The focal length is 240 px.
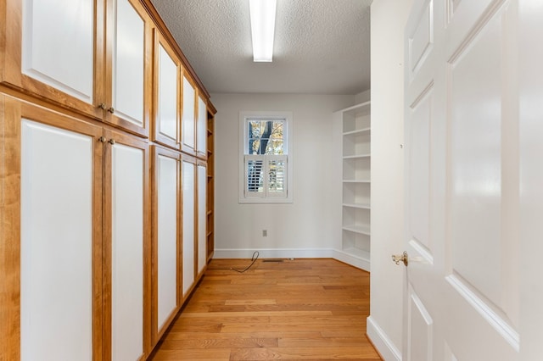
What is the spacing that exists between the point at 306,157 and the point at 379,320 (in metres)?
2.47

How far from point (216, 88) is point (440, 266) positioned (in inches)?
136

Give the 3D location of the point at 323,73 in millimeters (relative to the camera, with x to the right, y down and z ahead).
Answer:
(656, -1350, 2988)

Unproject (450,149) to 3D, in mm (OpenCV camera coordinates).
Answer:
(490, -85, 651)

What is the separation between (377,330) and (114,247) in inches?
69.7

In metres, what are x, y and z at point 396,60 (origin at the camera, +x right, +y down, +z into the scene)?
(0.80, -0.77, 1.52)

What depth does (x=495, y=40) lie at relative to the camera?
0.48 m

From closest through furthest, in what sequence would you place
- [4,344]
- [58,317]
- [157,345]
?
[4,344] → [58,317] → [157,345]

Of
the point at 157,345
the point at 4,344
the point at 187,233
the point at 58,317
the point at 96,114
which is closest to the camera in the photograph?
the point at 4,344

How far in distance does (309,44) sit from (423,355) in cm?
247

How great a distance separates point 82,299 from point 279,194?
295 cm

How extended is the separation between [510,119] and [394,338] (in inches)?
62.4

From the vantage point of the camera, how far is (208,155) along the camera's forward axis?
3.45m

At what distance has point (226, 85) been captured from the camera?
3350 millimetres

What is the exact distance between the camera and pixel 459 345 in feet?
1.93

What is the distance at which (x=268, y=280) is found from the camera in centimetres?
284

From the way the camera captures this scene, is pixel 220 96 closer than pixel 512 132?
No

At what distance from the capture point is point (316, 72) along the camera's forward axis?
296 centimetres

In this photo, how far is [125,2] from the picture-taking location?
1202mm

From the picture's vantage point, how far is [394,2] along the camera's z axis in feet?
5.01

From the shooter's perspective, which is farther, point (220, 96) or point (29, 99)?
point (220, 96)

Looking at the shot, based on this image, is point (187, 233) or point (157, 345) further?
point (187, 233)

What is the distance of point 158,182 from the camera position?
1.58 meters
